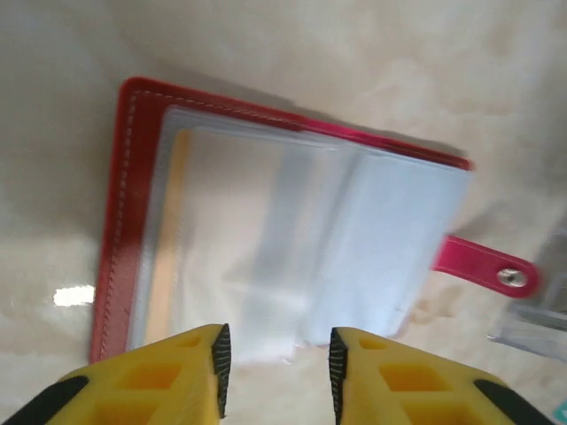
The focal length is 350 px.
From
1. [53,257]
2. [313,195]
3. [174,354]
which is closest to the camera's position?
[174,354]

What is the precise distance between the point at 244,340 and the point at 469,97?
0.476ft

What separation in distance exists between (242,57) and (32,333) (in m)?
0.110

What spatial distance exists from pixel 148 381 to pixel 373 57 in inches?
4.88

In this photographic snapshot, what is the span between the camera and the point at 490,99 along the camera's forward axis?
163mm

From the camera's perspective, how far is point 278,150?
0.114 meters

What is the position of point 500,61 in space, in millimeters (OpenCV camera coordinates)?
(101, -70, 157)

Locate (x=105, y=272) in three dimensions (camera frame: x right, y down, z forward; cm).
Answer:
(-5.5, 1.8, 11.1)

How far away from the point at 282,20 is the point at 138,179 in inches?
2.58

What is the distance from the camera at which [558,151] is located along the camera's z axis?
8.21 inches

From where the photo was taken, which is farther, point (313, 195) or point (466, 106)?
point (466, 106)

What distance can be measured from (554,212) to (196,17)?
25.9cm

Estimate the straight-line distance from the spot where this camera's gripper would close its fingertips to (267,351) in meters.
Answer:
0.060

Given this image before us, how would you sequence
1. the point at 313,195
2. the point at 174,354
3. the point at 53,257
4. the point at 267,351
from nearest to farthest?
the point at 174,354
the point at 53,257
the point at 313,195
the point at 267,351

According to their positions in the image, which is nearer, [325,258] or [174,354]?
[174,354]

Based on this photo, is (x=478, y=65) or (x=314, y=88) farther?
(x=478, y=65)

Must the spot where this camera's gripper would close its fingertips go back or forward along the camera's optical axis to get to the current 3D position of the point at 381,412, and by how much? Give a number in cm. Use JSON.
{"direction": "back", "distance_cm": 3.7}

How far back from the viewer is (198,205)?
10.9 centimetres

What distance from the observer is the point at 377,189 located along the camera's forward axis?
0.458ft

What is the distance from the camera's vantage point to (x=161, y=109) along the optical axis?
0.314 feet

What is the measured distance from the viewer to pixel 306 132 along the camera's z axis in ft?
0.392

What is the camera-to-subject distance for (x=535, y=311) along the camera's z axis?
0.809 feet

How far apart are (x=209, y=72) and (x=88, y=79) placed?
1.30 inches

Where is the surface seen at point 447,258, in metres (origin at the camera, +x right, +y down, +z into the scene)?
(0.094, 0.023, 0.191)

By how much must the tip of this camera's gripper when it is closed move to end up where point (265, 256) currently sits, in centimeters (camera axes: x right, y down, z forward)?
(-0.5, -1.9, 3.4)

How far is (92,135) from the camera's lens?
0.317ft

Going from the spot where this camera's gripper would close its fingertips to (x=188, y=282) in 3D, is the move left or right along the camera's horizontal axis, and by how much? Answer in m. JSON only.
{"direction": "left", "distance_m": 0.031}
